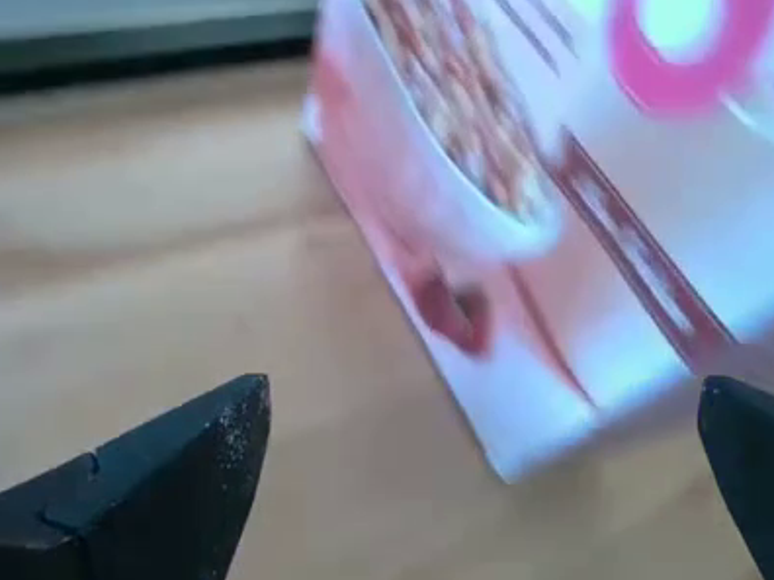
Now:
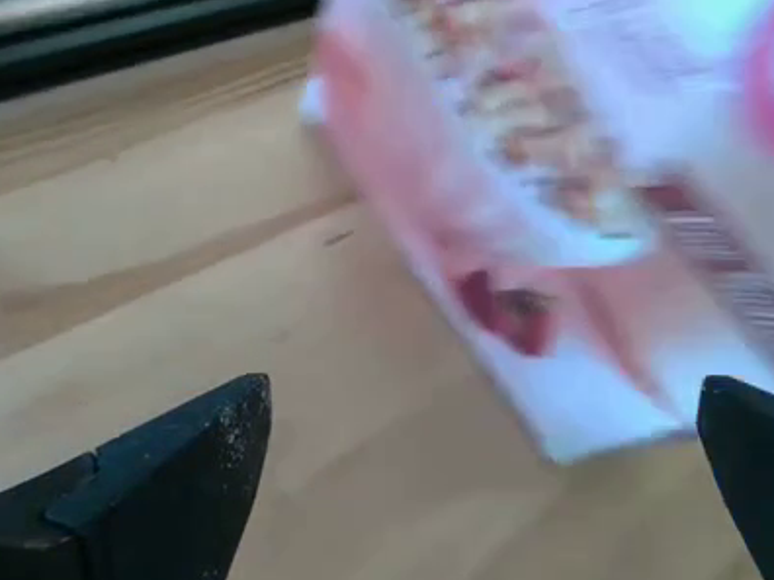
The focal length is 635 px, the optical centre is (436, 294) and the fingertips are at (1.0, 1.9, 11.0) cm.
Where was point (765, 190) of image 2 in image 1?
[644, 154]
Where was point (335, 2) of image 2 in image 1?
[327, 22]
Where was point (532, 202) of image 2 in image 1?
[471, 196]
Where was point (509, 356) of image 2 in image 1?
[456, 356]
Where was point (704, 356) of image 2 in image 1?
[611, 334]
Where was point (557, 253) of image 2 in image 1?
[493, 247]
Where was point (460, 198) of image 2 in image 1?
[418, 200]
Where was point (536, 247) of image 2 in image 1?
[476, 242]
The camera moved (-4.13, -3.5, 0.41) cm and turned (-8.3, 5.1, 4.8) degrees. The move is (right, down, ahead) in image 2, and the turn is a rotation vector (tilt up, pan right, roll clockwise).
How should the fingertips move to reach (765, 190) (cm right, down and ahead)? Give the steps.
In image 1: (644, 154)
Lens distortion: small
Without the rotation = (644, 154) rotated by (8.3, -5.1, -4.8) degrees = (574, 43)
Shift in x = 574 - 765 = -191 px
Pixels from centre = 574 - 436 = 138 px
Depth = (focal length × move right - pixels from centre × move ahead) / shift = (635 × (-4.13) - 138 × 0.41) / (-191) = (-2622.55 - 56.58) / (-191) = -2679.13 / (-191) = 14.0 cm
Right of the camera = (x - centre x) × depth / focal length = (765 - 436) × 14.0 / 635 = 7.3 cm
Down from the camera = (y - centre y) × depth / focal length = (190 - 294) × 14.0 / 635 = -2.3 cm
Offset = (right, down, depth) - fingertips = (7.3, -2.3, 14.0) - (1.0, 1.9, 11.0) = (6.3, -4.2, 3.0) cm
Between the fingers? no
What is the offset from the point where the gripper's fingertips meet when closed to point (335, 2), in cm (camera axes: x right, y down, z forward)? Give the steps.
In image 1: (327, 22)
Lens distortion: small
Without the rotation = (327, 22) rotated by (8.3, -5.1, -4.8) degrees = (228, -89)
Shift in x = 228 - 335 = -107 px
Pixels from centre = 228 - 436 = -208 px
Depth = (focal length × move right - pixels from centre × move ahead) / shift = (635 × (-4.13) - (-208) × 0.41) / (-107) = (-2622.55 - (-85.28)) / (-107) = -2537.27 / (-107) = 23.7 cm
Right of the camera = (x - centre x) × depth / focal length = (335 - 436) × 23.7 / 635 = -3.8 cm
Down from the camera = (y - centre y) × depth / focal length = (2 - 294) × 23.7 / 635 = -10.9 cm
Offset = (right, down, depth) - fingertips = (-3.8, -10.9, 23.7) - (1.0, 1.9, 11.0) = (-4.8, -12.8, 12.7) cm
Between the fingers? no
